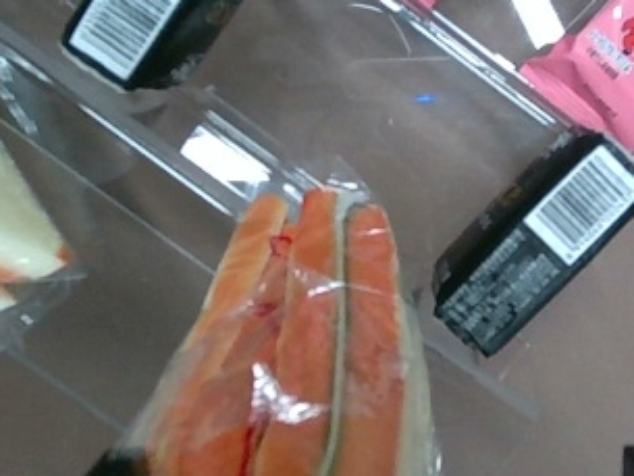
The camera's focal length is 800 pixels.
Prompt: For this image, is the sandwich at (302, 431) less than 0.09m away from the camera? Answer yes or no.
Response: No

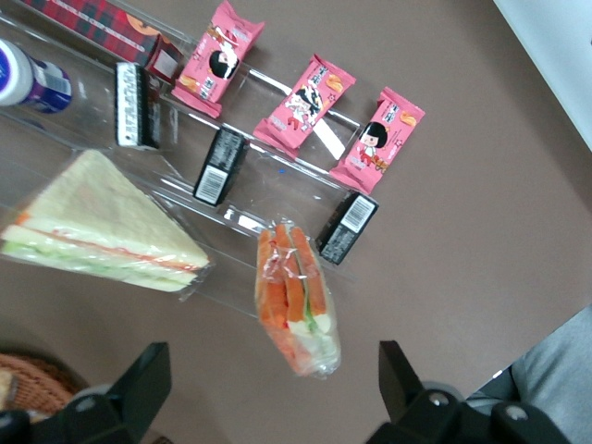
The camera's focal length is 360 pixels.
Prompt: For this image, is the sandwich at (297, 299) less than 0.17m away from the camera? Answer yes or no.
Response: No

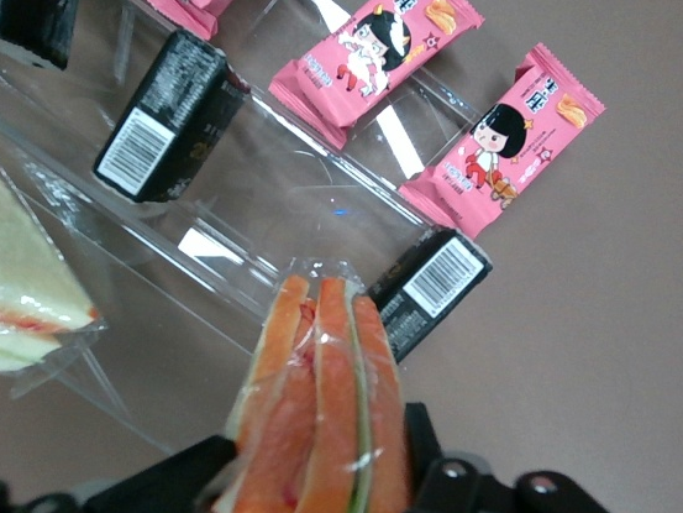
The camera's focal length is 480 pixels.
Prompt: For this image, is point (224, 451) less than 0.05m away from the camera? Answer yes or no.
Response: No

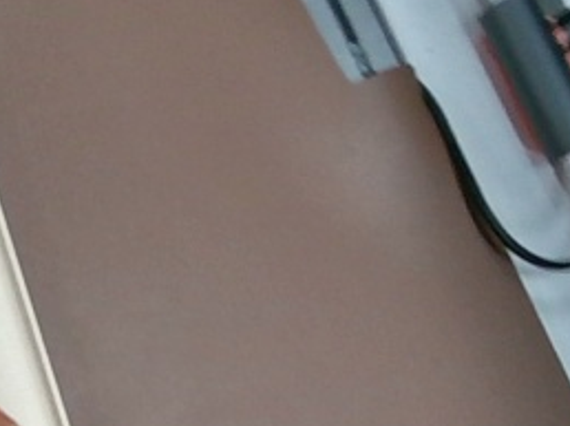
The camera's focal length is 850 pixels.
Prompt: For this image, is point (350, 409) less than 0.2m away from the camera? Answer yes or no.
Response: No

